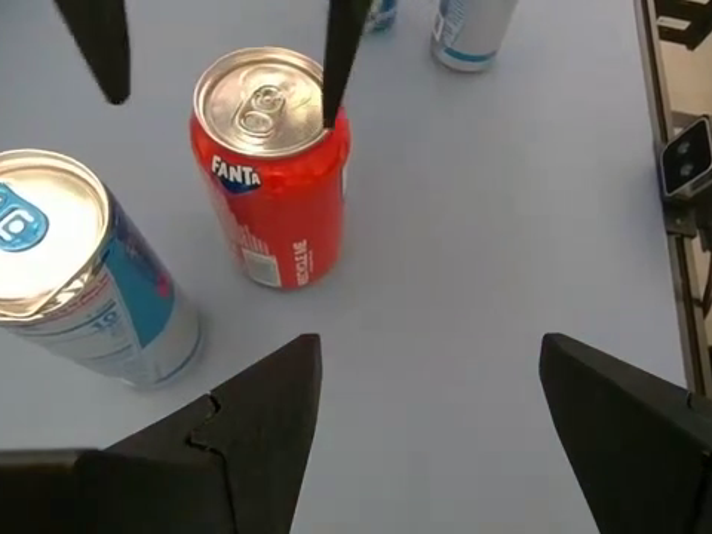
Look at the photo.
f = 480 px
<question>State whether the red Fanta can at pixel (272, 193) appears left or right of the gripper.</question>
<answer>Left</answer>
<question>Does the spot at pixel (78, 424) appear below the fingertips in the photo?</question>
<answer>Yes</answer>
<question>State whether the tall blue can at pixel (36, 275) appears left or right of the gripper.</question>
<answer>Left</answer>
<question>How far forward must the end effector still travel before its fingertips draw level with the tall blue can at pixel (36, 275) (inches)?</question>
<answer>1 in</answer>
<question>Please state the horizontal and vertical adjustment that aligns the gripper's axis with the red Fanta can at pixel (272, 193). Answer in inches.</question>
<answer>2 in to the left, 1 in up</answer>
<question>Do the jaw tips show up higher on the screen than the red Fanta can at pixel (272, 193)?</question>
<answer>No</answer>
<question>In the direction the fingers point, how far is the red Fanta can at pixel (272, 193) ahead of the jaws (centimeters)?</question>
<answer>8 cm</answer>
